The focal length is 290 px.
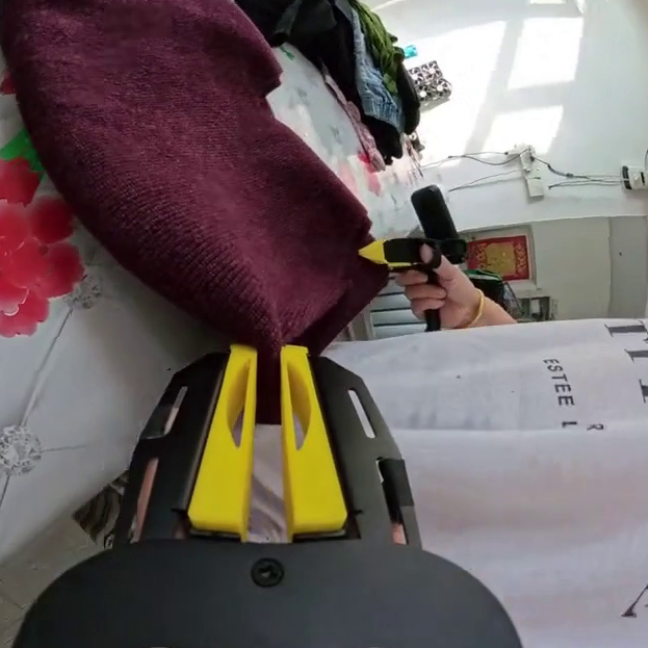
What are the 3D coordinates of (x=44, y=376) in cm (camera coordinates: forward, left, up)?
(13.2, 18.1, -3.1)

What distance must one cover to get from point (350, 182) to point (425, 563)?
27.36 inches

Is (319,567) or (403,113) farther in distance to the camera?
(403,113)

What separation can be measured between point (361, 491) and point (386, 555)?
0.02 m

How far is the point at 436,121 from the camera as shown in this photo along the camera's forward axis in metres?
1.74

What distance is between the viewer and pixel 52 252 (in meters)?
0.14

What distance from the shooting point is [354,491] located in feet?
0.22

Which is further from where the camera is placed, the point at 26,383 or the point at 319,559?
the point at 26,383

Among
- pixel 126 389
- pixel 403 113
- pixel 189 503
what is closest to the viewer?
pixel 189 503

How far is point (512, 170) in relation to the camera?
5.318 feet

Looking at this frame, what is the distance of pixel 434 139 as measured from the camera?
1809 mm

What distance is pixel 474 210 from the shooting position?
1.88 meters

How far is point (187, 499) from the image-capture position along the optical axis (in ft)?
0.19

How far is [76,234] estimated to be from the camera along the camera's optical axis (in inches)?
6.26

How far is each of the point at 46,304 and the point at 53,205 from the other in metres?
0.07

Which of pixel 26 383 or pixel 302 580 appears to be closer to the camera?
pixel 302 580

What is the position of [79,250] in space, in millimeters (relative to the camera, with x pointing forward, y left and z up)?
(162, 174, 59)

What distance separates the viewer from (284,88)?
0.45 meters

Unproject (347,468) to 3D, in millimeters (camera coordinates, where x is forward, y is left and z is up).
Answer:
(73, -7, -38)

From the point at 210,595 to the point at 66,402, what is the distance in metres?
0.19

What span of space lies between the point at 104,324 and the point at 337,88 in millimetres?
843

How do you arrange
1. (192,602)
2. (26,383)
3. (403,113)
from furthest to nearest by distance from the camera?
(403,113) > (26,383) > (192,602)

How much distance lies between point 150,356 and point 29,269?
0.12m
